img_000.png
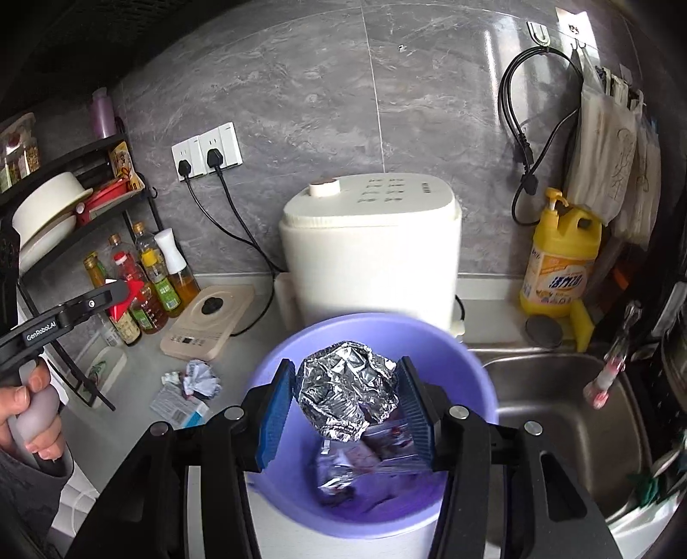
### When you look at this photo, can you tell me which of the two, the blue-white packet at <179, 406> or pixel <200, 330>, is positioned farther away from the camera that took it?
Pixel <200, 330>

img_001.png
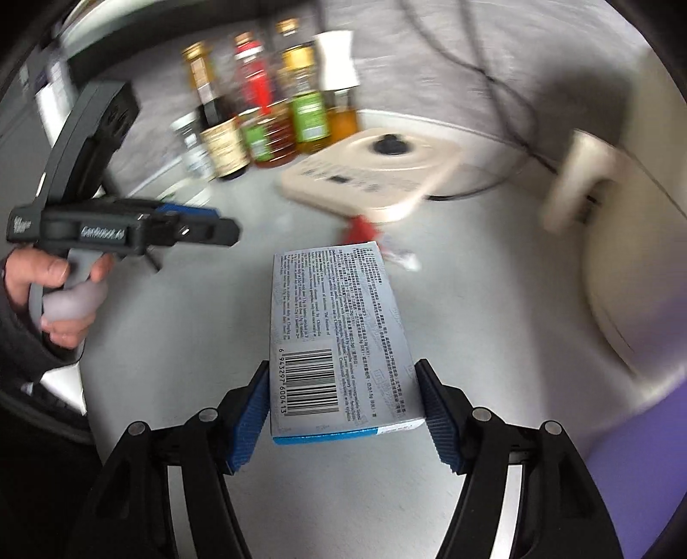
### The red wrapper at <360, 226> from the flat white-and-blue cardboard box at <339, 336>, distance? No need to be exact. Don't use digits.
Thirteen centimetres

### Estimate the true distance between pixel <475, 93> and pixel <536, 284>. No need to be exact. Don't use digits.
Twenty-seven centimetres

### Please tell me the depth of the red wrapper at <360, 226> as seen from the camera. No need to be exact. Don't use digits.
Twenty-two centimetres

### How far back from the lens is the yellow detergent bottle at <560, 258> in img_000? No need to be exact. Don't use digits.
Thirty-three centimetres

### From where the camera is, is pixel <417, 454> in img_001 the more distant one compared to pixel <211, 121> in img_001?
No

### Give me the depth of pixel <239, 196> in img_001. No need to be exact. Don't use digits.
Thirty-four centimetres

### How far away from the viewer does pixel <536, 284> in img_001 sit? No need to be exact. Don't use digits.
Nineteen centimetres

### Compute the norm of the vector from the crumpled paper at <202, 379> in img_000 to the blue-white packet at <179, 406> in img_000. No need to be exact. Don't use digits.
Eight centimetres

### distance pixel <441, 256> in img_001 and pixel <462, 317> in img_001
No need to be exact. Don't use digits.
Six centimetres

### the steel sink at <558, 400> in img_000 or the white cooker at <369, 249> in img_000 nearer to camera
The white cooker

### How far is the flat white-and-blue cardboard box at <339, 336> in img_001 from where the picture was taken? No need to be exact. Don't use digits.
Twelve centimetres

